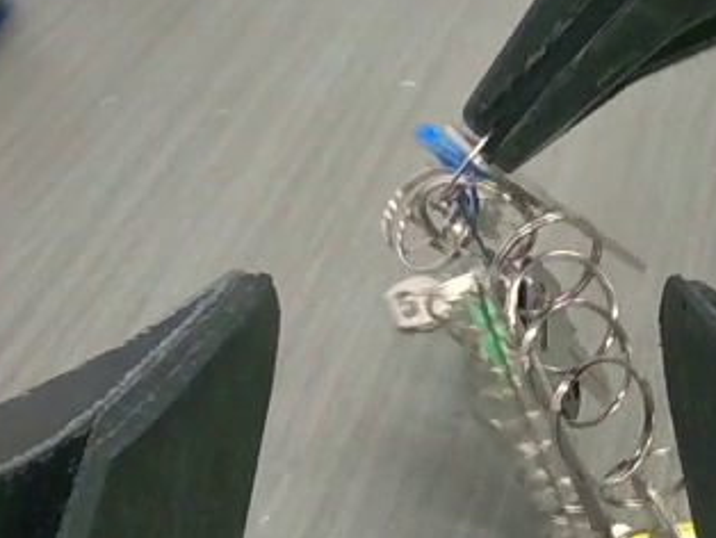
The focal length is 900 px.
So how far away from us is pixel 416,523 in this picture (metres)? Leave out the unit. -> 0.297
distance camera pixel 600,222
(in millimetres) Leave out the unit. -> 358
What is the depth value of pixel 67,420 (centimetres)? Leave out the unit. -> 9.3
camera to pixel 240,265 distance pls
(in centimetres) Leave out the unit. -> 38.0
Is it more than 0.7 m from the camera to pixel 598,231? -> no
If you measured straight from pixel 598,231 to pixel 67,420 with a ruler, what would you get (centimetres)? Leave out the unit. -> 28.3
